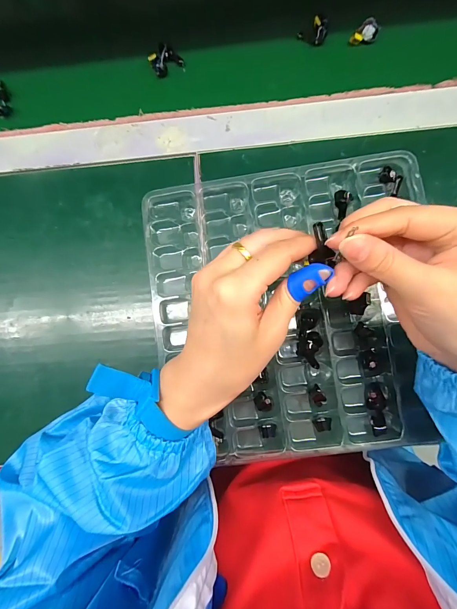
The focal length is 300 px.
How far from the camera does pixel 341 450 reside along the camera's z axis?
265 mm

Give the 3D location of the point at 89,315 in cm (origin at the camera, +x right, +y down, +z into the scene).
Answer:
(-14.0, 1.1, 30.3)

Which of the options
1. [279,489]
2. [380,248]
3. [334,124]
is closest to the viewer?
[380,248]

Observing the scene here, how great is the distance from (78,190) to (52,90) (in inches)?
6.39

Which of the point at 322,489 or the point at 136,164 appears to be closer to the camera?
the point at 322,489

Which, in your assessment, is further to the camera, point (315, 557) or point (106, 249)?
point (106, 249)

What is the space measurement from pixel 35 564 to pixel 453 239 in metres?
0.32

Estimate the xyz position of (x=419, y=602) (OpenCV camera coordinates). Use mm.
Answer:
(105, 164, 166)

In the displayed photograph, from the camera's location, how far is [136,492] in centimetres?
20.4

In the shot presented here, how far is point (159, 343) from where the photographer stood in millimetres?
268

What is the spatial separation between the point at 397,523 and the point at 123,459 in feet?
0.61

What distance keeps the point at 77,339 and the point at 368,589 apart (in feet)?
0.96

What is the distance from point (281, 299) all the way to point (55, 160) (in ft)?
0.96

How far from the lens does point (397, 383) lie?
254 millimetres

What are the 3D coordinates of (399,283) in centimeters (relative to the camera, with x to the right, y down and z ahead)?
(9.4, -1.1, 16.6)

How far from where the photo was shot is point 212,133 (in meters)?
0.31

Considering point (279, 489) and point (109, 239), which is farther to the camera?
point (109, 239)

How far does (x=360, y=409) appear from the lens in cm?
26.6

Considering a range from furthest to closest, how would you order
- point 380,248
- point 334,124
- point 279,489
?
point 334,124 > point 279,489 > point 380,248

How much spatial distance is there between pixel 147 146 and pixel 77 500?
317 mm

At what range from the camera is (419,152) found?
296 mm

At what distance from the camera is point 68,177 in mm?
313

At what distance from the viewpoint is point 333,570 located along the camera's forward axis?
0.18 meters
